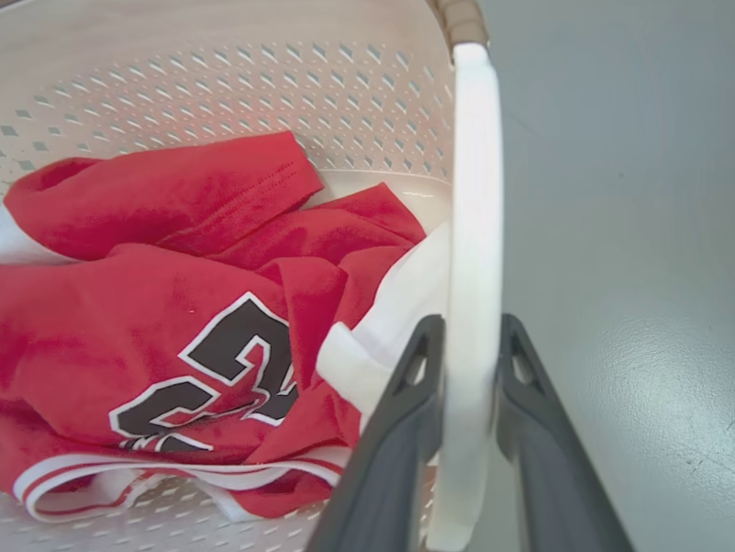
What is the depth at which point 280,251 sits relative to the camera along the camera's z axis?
8.92 inches

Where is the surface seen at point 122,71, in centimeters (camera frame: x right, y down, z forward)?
(-10.7, -9.1, 21.9)

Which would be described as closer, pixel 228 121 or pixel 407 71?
pixel 407 71

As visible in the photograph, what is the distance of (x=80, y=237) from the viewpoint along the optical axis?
0.711 feet

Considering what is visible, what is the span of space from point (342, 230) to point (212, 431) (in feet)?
0.345

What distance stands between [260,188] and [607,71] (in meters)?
0.201

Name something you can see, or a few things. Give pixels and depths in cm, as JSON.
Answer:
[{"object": "basket", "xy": [140, 54], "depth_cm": 21.0}]

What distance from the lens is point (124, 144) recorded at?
25.5 cm

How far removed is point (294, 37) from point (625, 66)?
0.594ft

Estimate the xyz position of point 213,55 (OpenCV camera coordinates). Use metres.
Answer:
(-0.064, -0.094, 0.206)

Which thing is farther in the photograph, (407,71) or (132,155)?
(132,155)

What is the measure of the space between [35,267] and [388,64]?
167mm

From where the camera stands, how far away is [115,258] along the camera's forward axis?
20.0 cm

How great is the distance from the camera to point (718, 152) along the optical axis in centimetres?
21.1

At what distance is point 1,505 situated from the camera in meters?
0.203

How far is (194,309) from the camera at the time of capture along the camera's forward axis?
0.192 metres

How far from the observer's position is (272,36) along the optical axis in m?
0.189
